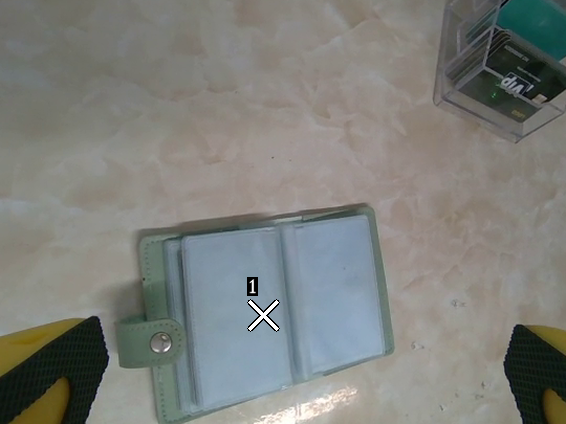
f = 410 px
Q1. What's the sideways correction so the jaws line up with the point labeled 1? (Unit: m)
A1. 0.026 meters left

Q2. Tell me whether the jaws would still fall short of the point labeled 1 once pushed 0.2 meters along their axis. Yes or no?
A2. No

